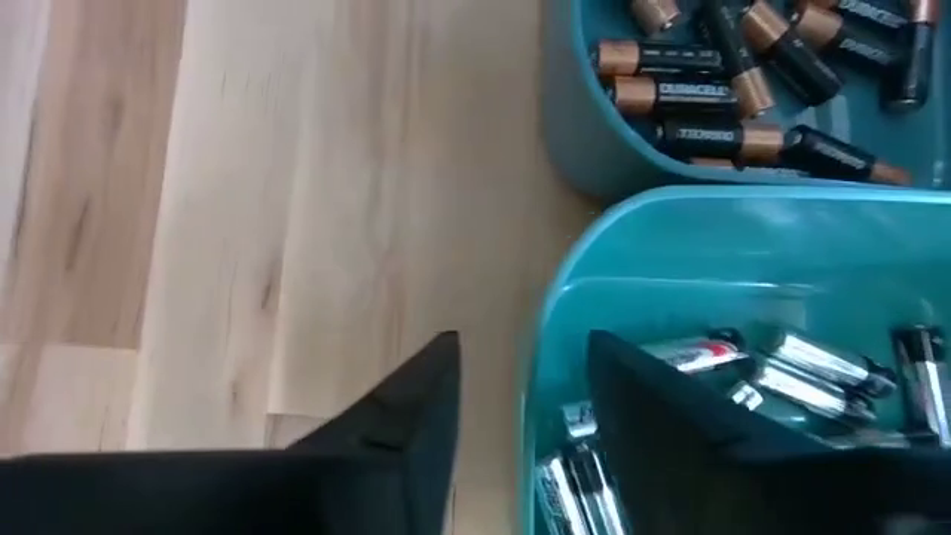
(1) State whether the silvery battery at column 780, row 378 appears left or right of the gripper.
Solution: right
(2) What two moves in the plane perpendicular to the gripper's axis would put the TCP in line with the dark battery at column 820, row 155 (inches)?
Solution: right: 4.6 in, up: 1.3 in
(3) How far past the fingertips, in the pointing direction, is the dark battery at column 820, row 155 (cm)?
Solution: 8.8 cm
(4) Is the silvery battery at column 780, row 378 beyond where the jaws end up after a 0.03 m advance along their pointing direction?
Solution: yes
